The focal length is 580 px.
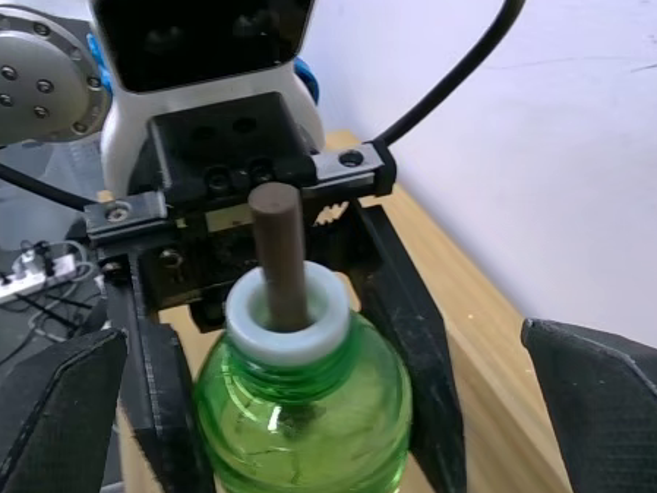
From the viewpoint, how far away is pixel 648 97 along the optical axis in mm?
275

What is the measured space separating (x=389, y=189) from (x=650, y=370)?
76 millimetres

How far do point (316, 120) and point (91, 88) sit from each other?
9.6 cm

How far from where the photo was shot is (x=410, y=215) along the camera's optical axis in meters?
0.502

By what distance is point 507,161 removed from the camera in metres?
0.400

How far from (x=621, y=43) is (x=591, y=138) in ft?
0.169

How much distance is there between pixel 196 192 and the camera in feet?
0.420

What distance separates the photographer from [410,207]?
51.2 centimetres

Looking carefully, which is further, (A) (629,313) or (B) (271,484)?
(A) (629,313)

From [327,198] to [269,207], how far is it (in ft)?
0.203

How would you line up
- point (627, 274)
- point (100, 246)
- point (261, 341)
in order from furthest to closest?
point (627, 274) → point (100, 246) → point (261, 341)

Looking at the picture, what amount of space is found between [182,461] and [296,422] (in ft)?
0.082

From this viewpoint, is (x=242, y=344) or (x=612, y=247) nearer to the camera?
(x=242, y=344)

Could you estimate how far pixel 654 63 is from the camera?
26.7 cm

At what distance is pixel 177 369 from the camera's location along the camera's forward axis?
0.113 meters

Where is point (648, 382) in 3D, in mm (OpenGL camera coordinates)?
(40, -17, -74)

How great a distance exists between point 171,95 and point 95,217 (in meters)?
0.035

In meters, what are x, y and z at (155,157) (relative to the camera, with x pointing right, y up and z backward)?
(-0.043, 0.022, -0.141)

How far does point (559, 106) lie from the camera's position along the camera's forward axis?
33.3 cm

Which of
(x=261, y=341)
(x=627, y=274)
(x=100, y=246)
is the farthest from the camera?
(x=627, y=274)

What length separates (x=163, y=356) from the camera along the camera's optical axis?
116 millimetres

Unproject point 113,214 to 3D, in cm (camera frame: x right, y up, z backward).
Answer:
(-4.9, 0.7, -12.8)

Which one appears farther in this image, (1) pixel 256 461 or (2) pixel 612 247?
(2) pixel 612 247
